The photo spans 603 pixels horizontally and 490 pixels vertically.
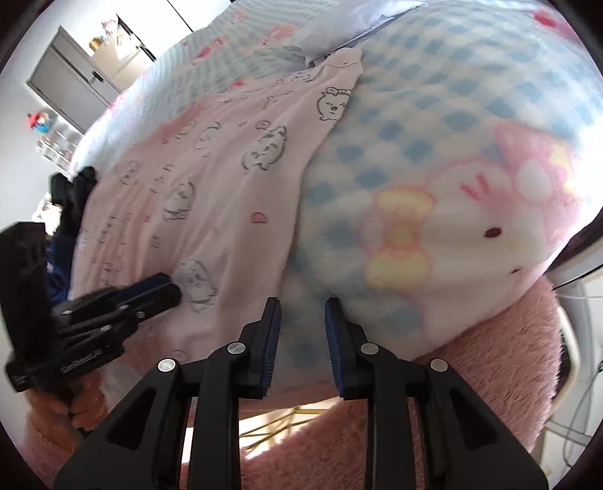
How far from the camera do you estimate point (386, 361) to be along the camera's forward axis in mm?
68

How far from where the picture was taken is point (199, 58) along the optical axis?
18.96 inches

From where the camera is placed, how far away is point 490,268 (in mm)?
73

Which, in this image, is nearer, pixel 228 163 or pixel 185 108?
pixel 228 163

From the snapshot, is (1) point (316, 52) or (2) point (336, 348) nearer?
(2) point (336, 348)

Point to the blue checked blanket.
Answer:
(433,124)

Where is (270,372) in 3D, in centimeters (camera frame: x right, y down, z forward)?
(-1.1, 4.8, 7.8)

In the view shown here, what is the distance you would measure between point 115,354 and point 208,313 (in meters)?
0.076

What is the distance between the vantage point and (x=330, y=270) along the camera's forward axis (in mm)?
111

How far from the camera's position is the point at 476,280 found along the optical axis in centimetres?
7.6

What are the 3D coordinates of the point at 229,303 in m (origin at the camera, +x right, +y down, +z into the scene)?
(-0.042, 0.035, 0.130)

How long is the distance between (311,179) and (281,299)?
0.068 metres

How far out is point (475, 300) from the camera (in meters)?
0.078

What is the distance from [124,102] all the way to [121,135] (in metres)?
0.447

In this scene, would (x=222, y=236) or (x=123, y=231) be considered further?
(x=123, y=231)

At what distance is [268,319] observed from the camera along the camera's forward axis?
3.87 inches

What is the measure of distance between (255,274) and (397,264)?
0.075m

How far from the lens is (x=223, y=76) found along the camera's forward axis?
30.6cm
